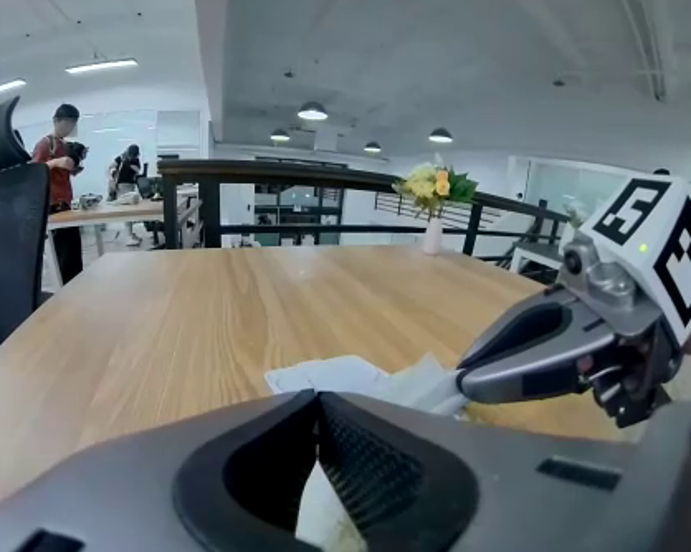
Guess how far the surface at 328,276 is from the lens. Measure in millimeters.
It's 549 millimeters away.

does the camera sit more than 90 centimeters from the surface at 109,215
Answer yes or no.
yes

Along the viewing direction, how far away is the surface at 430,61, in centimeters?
Roughly 348.0 centimeters.

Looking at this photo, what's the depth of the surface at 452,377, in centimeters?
Close to 17.9 centimeters.

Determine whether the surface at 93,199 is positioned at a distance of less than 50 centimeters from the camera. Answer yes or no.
no

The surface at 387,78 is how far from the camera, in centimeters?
Estimated at 419.3 centimeters.

